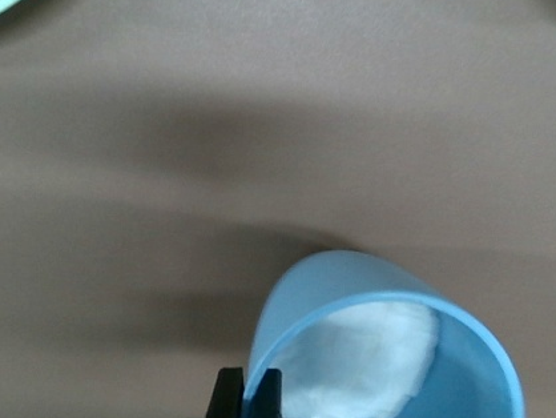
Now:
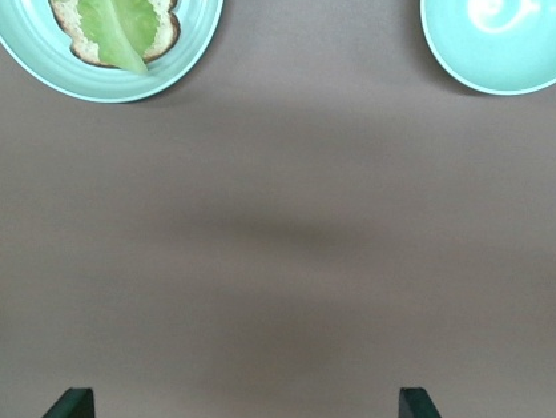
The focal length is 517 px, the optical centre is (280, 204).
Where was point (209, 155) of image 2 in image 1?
[111, 169]
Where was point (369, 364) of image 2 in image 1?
out of view
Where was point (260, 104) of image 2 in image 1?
[217, 65]
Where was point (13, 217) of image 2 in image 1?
out of view
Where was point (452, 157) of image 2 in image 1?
out of view
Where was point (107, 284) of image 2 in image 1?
out of view
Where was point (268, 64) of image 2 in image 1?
out of view
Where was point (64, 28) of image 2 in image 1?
out of view
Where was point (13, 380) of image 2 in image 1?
out of view
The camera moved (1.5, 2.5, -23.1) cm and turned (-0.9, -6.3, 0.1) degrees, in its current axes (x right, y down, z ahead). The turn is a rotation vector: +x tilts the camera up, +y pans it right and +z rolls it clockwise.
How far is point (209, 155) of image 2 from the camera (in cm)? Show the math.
In image 1: (111, 169)
Lens distortion: small
Without the rotation = (111, 169) rotated by (0.9, 6.3, -0.1) degrees = (172, 162)
Parallax in x = 172 - 209 = -37 px
Pixels from centre = 172 - 280 = -108 px
Depth = (focal length * move right - pixels from centre * move ahead) / parallax = (517 * 1.5 - (-108) * (-23.1)) / (-37) = (775.5 - 2494.8) / (-37) = -1719.3 / (-37) = 46.5 cm
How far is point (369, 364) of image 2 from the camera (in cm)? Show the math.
In image 1: out of view, so can't triangulate
Depth ~ 51.3 cm
